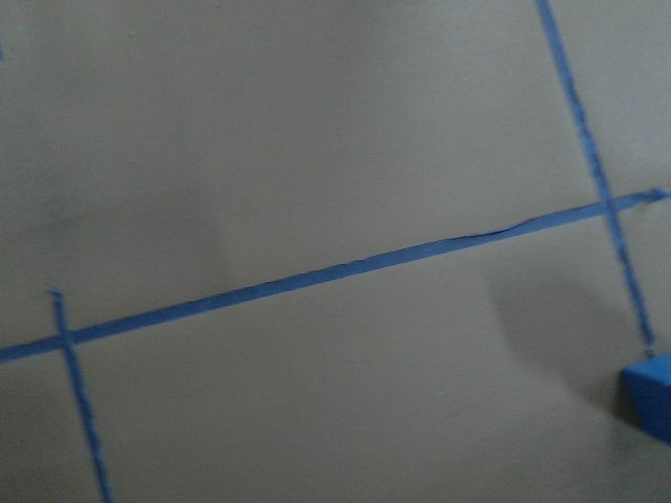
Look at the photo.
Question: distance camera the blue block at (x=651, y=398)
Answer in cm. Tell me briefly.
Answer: Its depth is about 33.1 centimetres.

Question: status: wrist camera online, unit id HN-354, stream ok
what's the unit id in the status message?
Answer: HN-354

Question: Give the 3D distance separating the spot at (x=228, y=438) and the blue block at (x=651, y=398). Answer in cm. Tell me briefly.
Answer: 29.0 centimetres

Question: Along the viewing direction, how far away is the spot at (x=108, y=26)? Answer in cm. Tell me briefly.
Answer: Estimated at 34.3 centimetres.

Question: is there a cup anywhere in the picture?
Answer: no, there's no cup in view.

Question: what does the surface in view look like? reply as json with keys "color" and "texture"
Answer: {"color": "grey", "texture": "smooth"}

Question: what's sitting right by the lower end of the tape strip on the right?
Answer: a blue block is next to the lower end of that strip.

